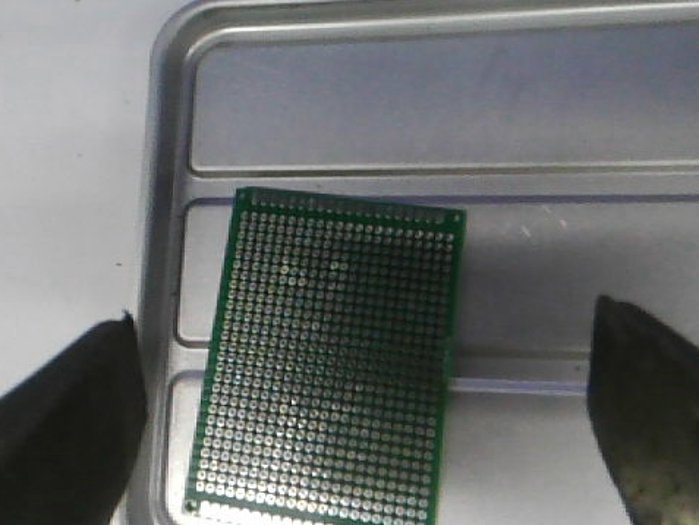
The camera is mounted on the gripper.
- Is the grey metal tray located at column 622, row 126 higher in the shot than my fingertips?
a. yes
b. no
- a.
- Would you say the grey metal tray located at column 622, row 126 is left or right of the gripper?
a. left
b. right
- b.
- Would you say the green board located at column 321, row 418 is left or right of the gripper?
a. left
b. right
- a.
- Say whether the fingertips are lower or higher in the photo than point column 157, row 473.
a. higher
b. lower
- a.
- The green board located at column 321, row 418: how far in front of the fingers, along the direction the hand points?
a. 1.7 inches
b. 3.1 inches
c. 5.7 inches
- a.
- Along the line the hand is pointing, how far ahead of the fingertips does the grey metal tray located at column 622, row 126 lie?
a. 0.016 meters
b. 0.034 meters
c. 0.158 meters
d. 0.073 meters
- d.
